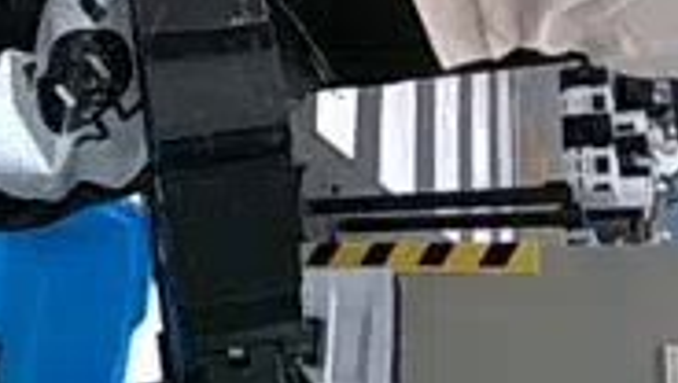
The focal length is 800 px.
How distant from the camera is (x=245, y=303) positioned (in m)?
0.160

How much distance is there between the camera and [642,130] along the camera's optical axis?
888.6 centimetres

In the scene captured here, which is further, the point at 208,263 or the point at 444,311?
the point at 444,311

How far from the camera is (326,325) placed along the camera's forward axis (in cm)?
250.2

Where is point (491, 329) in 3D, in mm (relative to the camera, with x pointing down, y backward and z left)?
(392, -2407, -426)

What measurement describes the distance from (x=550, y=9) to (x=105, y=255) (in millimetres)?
698

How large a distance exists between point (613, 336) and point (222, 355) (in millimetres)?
2288

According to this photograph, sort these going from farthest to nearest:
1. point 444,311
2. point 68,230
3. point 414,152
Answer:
point 414,152 > point 444,311 > point 68,230

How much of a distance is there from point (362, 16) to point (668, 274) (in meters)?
1.531

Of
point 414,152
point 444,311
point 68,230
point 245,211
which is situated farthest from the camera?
point 414,152

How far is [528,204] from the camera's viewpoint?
2.594 m

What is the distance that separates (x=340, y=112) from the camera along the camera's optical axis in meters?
3.270

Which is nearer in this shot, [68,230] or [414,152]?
[68,230]

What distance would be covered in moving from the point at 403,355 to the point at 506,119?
4.474m

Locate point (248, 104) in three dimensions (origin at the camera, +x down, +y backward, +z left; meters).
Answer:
(-0.016, -0.148, 0.017)

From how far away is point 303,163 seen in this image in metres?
2.892

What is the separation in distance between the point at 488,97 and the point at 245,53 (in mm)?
6089

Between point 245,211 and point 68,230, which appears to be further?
point 68,230

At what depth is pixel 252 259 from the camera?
0.158 meters

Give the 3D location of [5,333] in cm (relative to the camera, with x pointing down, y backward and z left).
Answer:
(9.5, -51.3, 22.1)

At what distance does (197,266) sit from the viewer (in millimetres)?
154

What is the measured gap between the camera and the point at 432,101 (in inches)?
182.28

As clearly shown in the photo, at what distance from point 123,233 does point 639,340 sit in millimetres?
2005
